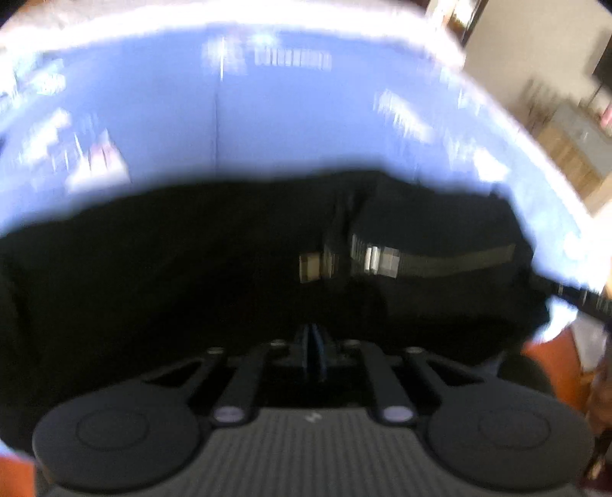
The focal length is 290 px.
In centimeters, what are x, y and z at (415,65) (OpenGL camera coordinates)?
(29.5, 56.6, -64.1)

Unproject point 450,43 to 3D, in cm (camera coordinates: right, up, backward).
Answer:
(52.2, 83.0, -74.7)

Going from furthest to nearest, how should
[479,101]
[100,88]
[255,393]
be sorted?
[479,101] → [100,88] → [255,393]

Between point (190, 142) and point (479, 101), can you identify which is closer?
point (190, 142)

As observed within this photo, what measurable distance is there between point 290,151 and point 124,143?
0.656 feet

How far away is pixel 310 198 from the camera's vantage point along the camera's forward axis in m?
0.23

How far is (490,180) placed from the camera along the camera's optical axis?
1.238 feet

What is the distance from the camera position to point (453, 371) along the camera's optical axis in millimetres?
77

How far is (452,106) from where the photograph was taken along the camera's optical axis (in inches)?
20.36

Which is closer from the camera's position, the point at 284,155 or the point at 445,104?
the point at 284,155

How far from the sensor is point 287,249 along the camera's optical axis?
8.40 inches

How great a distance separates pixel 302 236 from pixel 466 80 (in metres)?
0.98

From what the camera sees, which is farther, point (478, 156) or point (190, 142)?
point (478, 156)

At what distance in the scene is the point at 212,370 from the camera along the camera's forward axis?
0.258 ft

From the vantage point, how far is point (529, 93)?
1.27 meters

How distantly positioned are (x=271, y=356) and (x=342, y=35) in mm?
912

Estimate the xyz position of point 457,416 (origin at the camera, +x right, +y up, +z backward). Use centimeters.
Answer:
(3.4, -3.6, -5.3)

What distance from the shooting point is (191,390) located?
2.54 inches

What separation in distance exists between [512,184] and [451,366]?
1.541ft

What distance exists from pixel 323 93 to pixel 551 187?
0.54 meters

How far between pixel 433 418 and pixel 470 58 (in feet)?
9.00

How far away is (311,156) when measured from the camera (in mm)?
301

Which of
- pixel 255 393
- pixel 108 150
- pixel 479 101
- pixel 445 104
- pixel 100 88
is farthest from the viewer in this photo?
pixel 479 101
